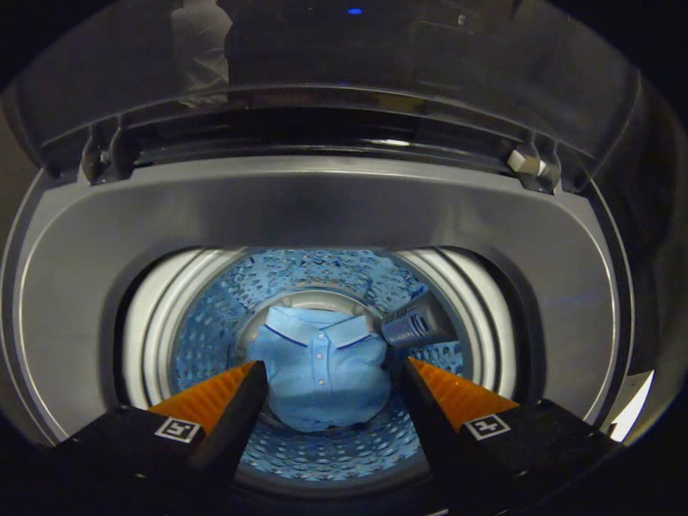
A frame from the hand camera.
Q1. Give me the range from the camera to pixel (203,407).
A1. 3.4 inches or so.

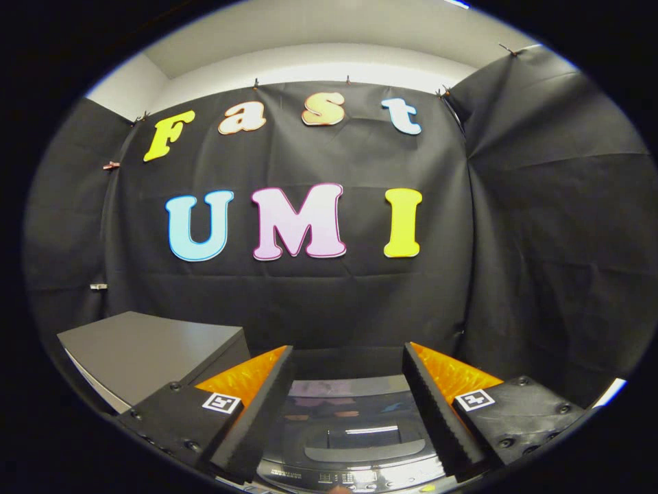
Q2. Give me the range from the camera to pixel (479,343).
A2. 28.7 inches or so.

